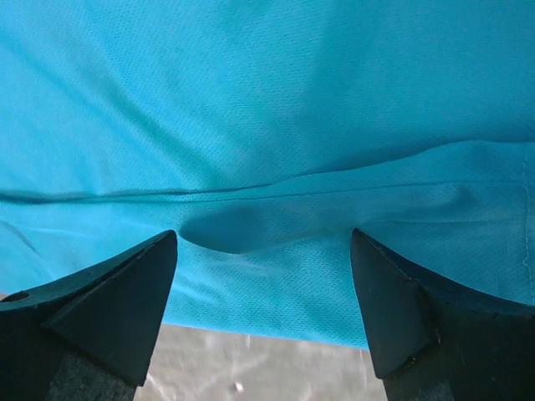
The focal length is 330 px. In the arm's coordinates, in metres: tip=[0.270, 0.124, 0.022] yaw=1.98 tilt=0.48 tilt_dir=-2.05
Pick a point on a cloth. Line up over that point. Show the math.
Cloth: at (261, 129)
Spot straight below the gripper: (268, 229)
Offset right in the picture ~ -0.003 m
Offset up in the picture ~ 0.048 m
Picture right, in the arm's axes = (cos(yaw), sin(yaw)) = (cos(1.98), sin(1.98)) = (-0.398, 0.917)
Picture up, in the arm's axes = (-sin(yaw), cos(yaw)) = (-0.917, -0.398)
Move = offset right * picture right + offset up * picture up = -0.003 * (-0.398, 0.917) + 0.048 * (-0.917, -0.398) = (-0.043, -0.022) m
New position = tip + move = (0.270, 0.124) + (-0.043, -0.022) = (0.227, 0.102) m
Distance to move = sqrt((-0.043)**2 + (-0.022)**2) = 0.048 m
Lined up before the move (within 0.02 m)? 0.048 >= 0.02, so no
